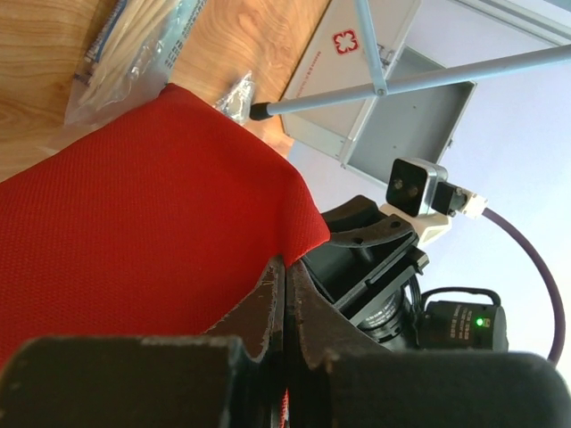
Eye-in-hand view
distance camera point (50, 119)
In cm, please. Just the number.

16.9

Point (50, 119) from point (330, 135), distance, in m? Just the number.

0.430

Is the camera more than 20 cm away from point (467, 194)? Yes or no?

yes

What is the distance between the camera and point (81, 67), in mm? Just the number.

171

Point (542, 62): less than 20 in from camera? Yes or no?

yes

